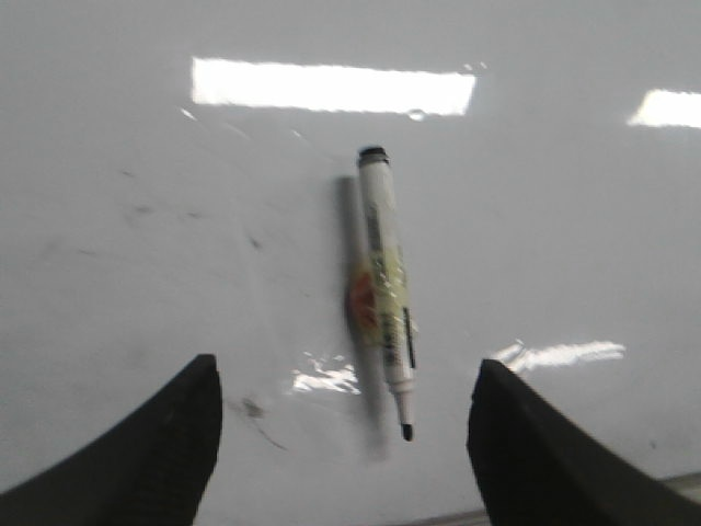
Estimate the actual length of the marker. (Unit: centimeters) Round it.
14 centimeters
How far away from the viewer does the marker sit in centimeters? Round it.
25 centimeters
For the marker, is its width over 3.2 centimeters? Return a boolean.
false
